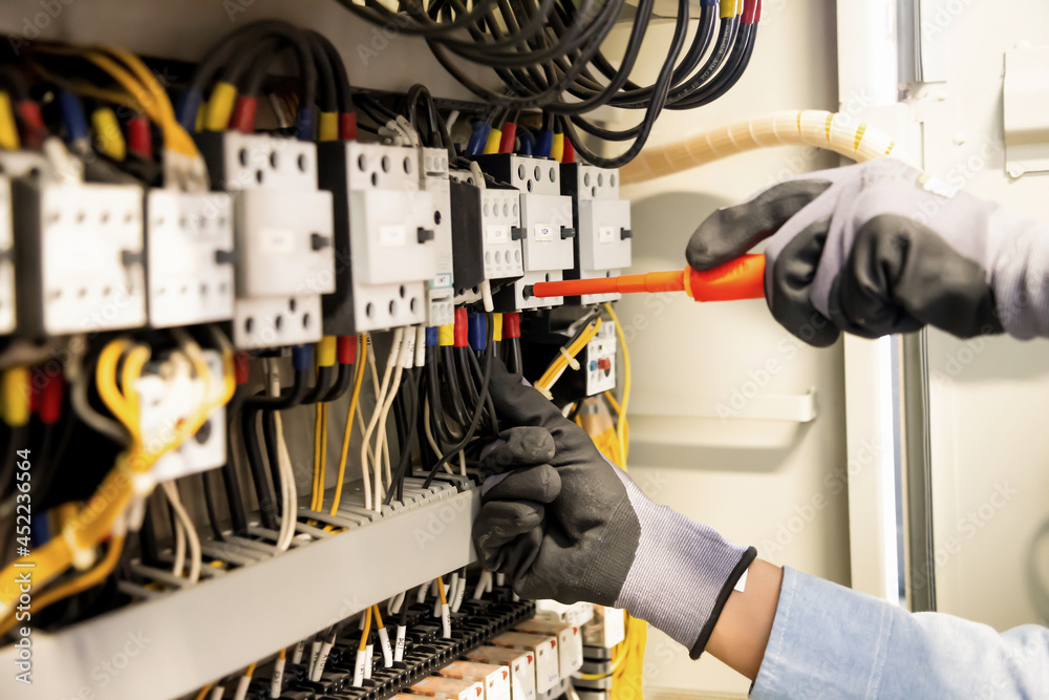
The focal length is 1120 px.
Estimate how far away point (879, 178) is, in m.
0.594
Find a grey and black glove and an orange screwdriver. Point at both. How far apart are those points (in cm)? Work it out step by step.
Grey and black glove: at (593, 526), depth ≈ 73.3 cm
Orange screwdriver: at (671, 280), depth ≈ 64.5 cm
Gap across the image ≈ 16.0 cm
Depth gap = 73.3 - 64.5 = 8.8 cm
Distance = √(gap across the image² + depth gap²) = √(16.0² + 8.8²) = 18.3 cm
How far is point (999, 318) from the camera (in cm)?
55.2
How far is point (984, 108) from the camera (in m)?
0.896
